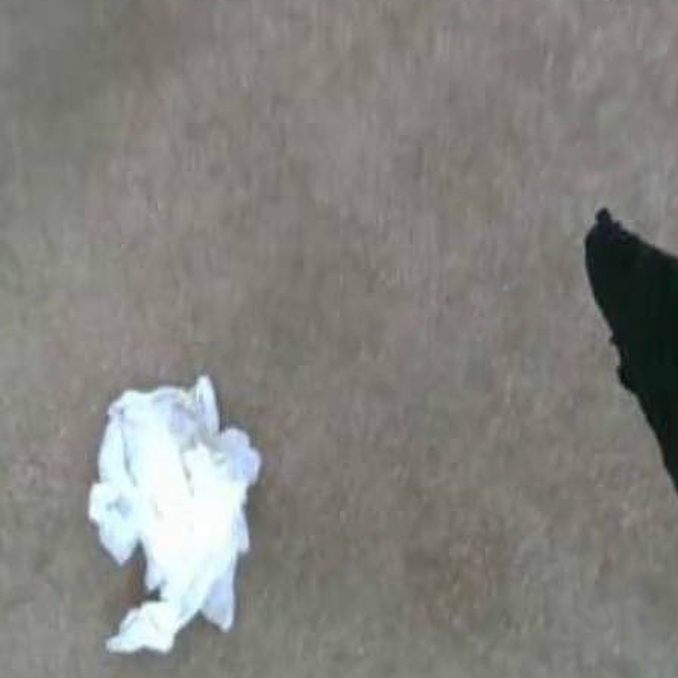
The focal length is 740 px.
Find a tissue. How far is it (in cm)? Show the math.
Position in the image: (175, 516)
Endpoints: (86, 503), (247, 528)
Size in the image = √((247 - 86)² + (528 - 503)²) = 163 px
Real size ≈ 7.2 cm
Distance = focal length × real size / size in the image = 740 × 7.2 / 163 = 32.7 cm
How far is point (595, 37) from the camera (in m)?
0.378
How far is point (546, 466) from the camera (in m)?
0.344
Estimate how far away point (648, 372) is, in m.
0.109
